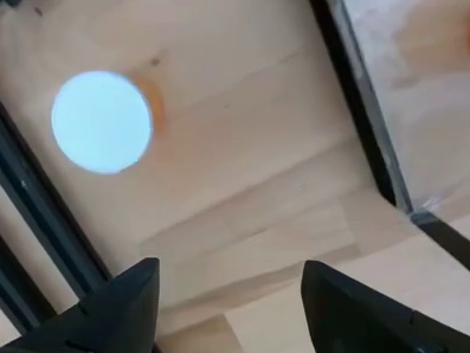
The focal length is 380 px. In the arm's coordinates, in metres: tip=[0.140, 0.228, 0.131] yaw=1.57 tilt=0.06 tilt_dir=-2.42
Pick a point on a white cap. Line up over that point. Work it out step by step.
White cap: at (103, 123)
Where the gripper would land: (223, 174)
Offset right in the image ≈ -0.056 m
Offset up in the image ≈ 0.038 m
Image right, in the arm's axes = (cos(yaw), sin(yaw)) = (cos(1.57), sin(1.57)) = (0.001, 1.000)
Image up, in the arm's axes = (-sin(yaw), cos(yaw)) = (-1.000, 0.001)
Move = offset right × image right + offset up × image up = -0.056 × (0.001, 1.000) + 0.038 × (-1.000, 0.001) = (-0.038, -0.056) m
Goal = tip + move = (0.140, 0.228) + (-0.038, -0.056) = (0.102, 0.172) m
Length of the move = √((-0.038)² + (-0.056)²) = 0.068 m
Lined up before the move (within 0.02 m)? 0.068 ≥ 0.02, so no
